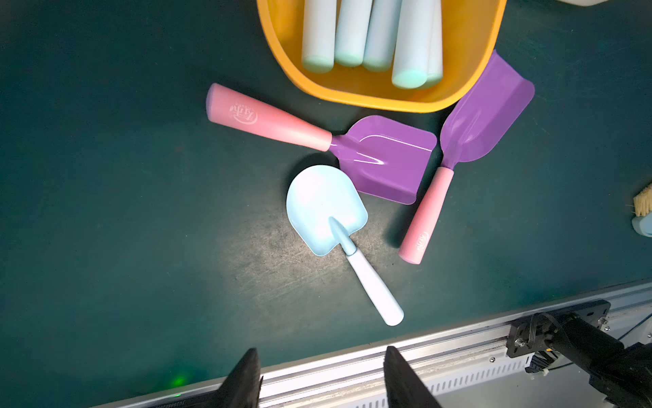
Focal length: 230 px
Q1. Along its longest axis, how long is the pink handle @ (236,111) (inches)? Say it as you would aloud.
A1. four inches

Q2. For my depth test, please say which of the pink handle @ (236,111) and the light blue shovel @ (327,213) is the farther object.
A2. the light blue shovel

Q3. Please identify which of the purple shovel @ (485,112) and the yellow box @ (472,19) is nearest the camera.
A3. the yellow box

